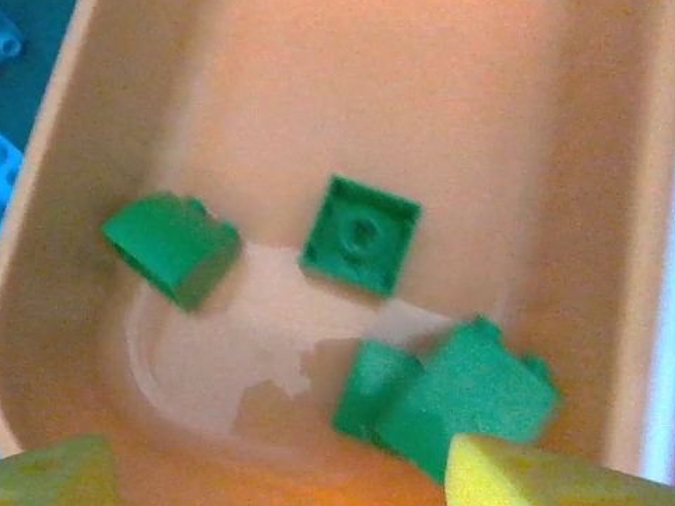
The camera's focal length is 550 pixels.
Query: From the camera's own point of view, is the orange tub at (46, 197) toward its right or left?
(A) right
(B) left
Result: (B) left
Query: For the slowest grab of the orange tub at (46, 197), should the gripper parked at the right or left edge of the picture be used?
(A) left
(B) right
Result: (B) right
